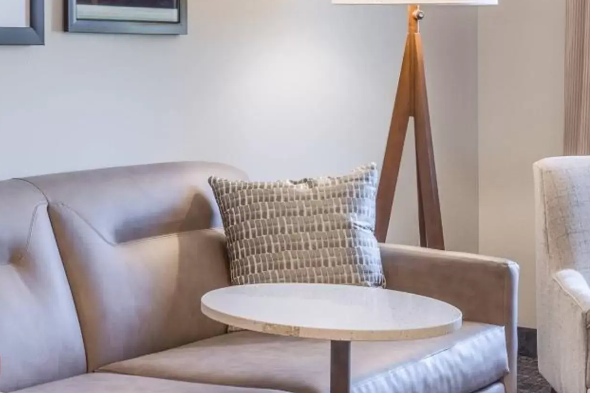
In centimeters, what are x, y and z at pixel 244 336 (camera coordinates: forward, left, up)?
(308, 13, -34)

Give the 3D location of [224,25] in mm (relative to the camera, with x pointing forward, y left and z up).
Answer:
(3730, 209, 511)

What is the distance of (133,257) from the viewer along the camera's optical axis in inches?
116

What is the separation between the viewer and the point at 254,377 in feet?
8.67

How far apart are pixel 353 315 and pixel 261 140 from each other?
1.51 m

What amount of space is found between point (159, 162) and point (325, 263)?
2.16 feet

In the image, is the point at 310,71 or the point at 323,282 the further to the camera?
the point at 310,71

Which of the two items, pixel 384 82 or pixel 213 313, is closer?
pixel 213 313

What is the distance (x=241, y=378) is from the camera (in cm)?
264

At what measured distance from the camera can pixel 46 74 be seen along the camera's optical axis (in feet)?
10.3

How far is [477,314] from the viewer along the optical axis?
320 centimetres

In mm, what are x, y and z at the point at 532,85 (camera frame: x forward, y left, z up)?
(4832, -895, 422)

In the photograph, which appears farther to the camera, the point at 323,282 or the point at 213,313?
the point at 323,282

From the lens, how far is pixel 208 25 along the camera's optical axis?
144 inches

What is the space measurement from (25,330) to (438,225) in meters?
1.55

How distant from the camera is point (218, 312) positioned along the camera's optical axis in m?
2.47

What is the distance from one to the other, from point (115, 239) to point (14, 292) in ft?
1.24

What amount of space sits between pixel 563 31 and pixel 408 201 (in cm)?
86

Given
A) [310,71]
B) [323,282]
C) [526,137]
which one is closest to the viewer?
[323,282]

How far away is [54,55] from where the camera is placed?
3.17 meters

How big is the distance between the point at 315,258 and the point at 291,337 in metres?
0.26

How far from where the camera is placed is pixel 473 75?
4.94 metres

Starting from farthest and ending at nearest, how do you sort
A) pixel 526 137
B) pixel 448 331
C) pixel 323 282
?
pixel 526 137 > pixel 323 282 > pixel 448 331
